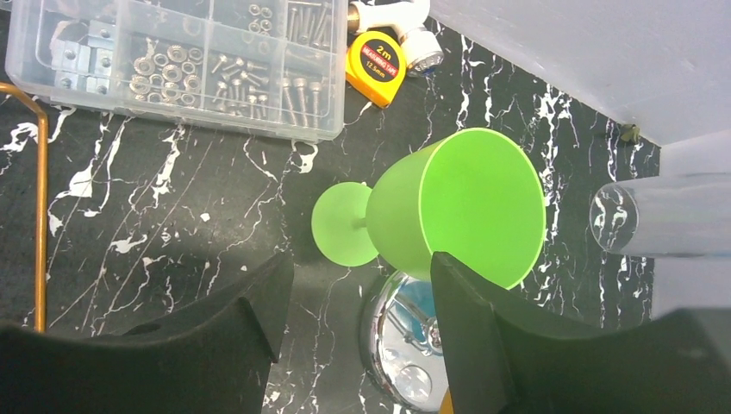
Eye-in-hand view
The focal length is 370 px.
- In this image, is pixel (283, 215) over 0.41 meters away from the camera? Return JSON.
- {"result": false}
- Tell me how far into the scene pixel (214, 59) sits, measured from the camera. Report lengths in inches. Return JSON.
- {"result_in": 10.1}
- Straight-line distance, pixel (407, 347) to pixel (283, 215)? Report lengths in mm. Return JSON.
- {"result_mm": 159}
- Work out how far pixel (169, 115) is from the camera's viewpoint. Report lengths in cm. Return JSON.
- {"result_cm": 24.9}
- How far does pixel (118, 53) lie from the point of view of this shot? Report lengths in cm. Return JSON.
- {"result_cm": 23.4}
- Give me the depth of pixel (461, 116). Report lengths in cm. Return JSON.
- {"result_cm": 40.0}
